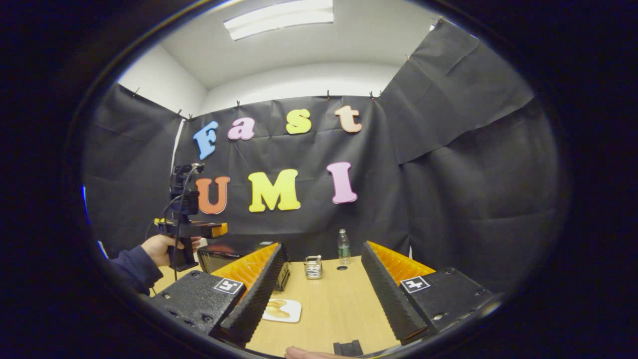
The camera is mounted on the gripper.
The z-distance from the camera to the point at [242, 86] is 176.4cm.
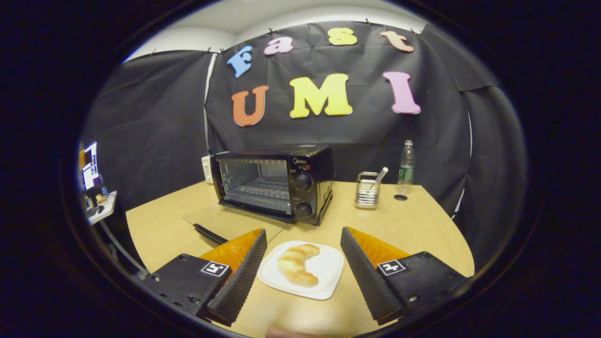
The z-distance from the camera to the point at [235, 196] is 45.4cm.
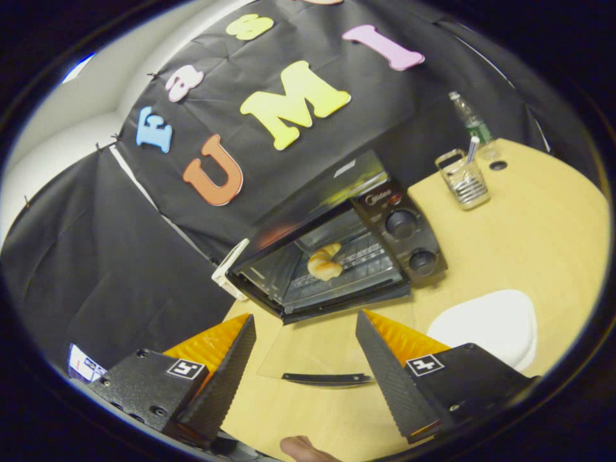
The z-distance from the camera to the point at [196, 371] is 5.9cm.
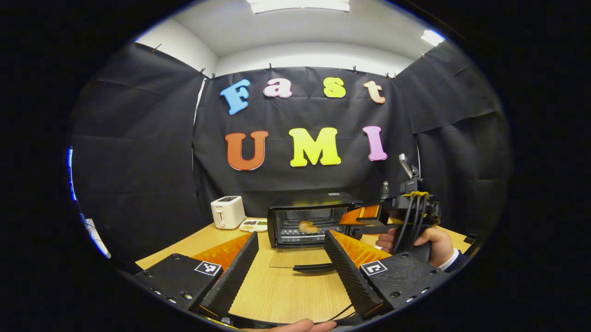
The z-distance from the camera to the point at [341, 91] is 96.5cm.
